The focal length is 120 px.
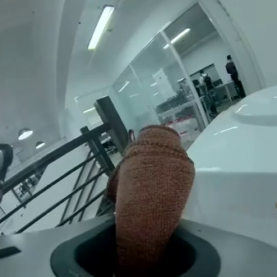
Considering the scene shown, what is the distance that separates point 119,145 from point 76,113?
2775mm

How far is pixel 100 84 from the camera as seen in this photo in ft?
12.943

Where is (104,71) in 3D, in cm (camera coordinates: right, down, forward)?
(-111.0, -225.5, 391.1)

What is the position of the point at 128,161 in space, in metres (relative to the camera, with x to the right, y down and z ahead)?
(-0.007, 0.015, 0.082)

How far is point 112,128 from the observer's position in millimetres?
1278

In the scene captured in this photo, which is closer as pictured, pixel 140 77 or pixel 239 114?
pixel 239 114

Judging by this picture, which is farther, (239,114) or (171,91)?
(171,91)

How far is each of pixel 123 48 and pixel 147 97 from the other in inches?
59.19

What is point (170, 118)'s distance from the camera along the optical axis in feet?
10.268

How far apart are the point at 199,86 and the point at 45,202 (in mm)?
4284

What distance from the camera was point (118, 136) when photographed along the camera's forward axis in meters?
1.293

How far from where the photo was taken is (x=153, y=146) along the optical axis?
0.083 m

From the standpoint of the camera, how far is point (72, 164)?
2142mm

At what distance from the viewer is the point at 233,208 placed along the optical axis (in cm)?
11.6

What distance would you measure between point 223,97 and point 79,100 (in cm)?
532.7

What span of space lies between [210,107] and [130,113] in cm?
260.1

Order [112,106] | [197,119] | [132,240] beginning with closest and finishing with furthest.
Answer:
[132,240]
[112,106]
[197,119]

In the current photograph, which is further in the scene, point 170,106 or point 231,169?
point 170,106

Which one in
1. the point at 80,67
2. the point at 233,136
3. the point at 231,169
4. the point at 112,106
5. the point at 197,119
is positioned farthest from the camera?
the point at 80,67

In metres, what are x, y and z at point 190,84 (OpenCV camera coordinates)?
(1.033, -1.106, 2.344)

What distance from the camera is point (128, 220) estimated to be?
6.8cm

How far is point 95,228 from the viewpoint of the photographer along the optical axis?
6.8 centimetres

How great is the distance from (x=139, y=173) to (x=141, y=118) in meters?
3.938
